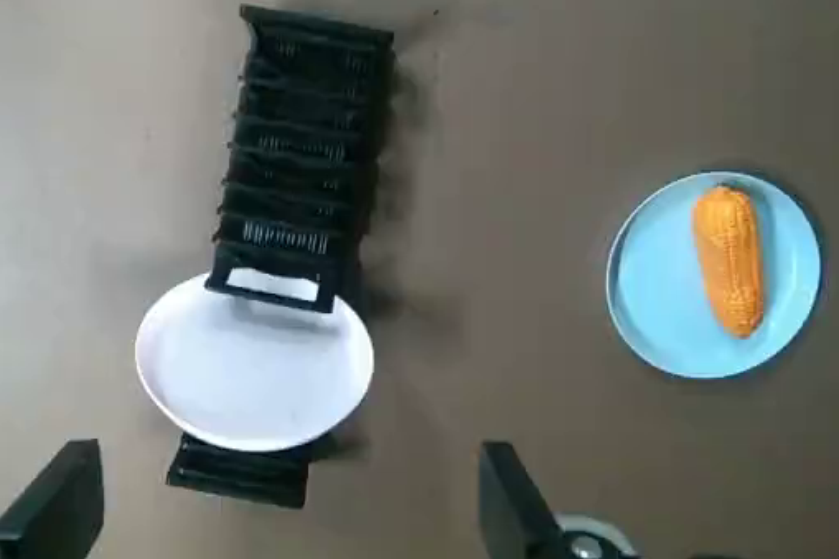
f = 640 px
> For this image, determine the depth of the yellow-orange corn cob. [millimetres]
527 mm
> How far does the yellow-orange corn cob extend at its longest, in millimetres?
133 mm
